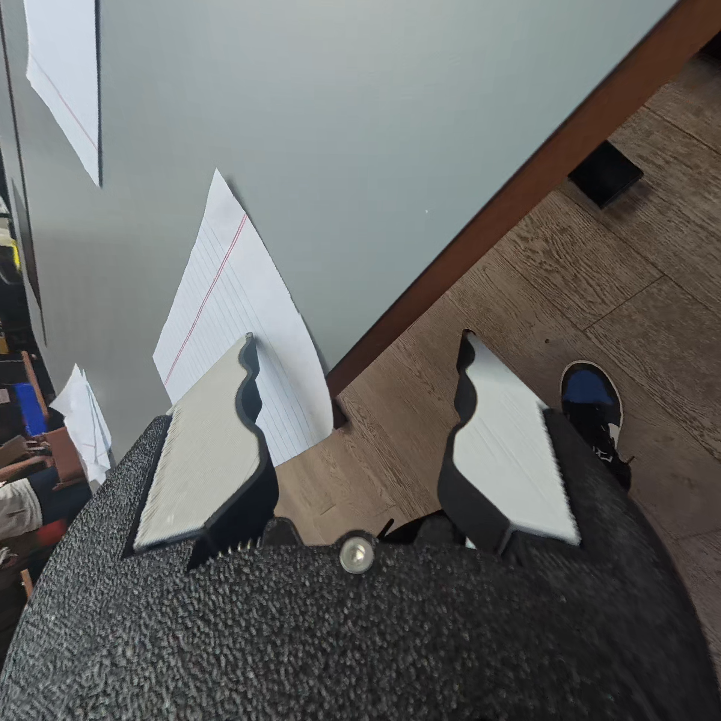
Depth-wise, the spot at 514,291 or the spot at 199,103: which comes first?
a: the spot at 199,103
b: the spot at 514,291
a
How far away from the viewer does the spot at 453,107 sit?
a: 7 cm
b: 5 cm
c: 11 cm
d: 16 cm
a
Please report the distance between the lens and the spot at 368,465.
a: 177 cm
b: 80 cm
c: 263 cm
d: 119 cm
d
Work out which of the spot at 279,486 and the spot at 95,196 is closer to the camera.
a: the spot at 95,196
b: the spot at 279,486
a
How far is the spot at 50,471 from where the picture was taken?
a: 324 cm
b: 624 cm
a
